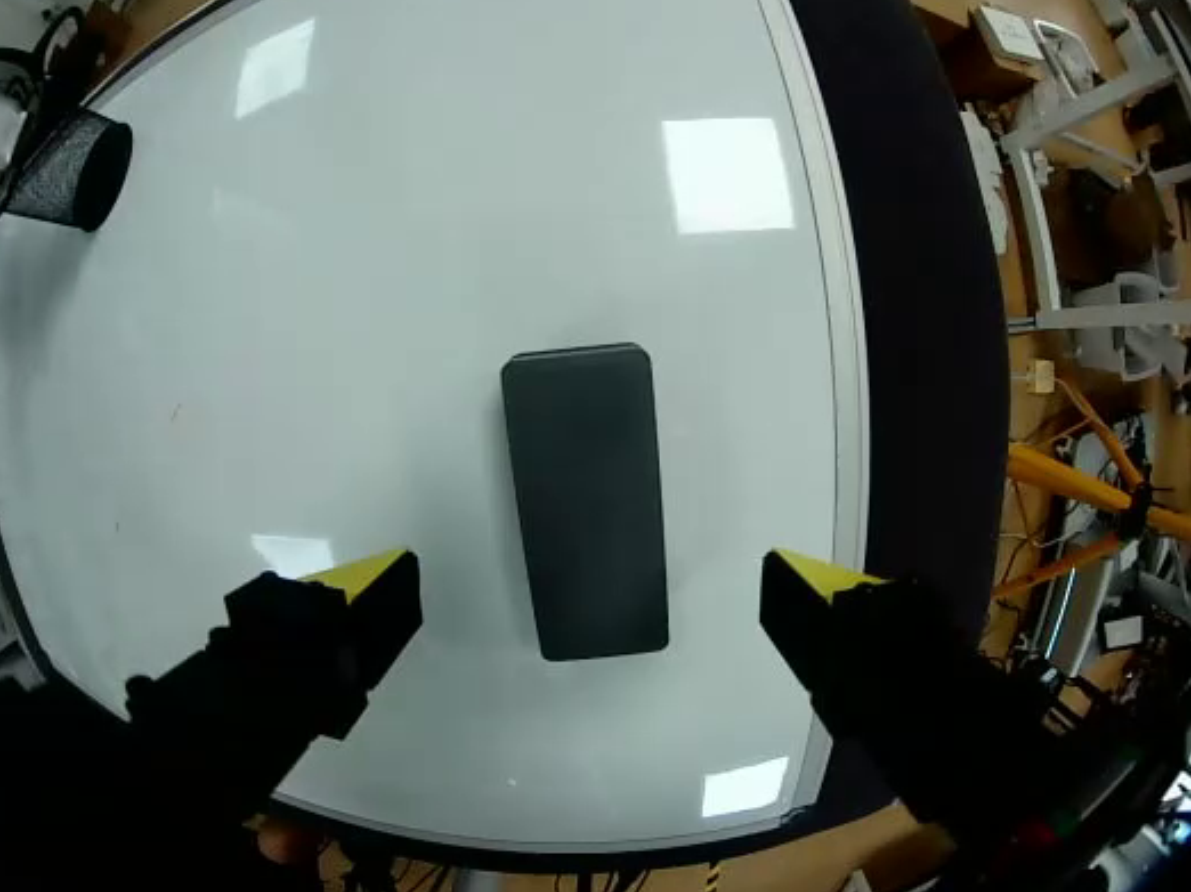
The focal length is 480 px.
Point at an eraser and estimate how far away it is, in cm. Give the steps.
Location: (587, 500)
Edge pixels: (516, 509), (660, 496)
Apparent span = √((660 − 516)² + (509 − 496)²) = 145 px
True span ≈ 4.6 cm
Distance = focal length × true span / apparent span = 480 × 4.6 / 145 = 15.2 cm
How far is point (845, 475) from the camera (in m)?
0.182
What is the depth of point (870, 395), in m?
0.181
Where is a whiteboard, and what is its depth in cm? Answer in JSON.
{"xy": [464, 181], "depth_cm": 18.1}
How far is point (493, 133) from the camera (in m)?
0.180
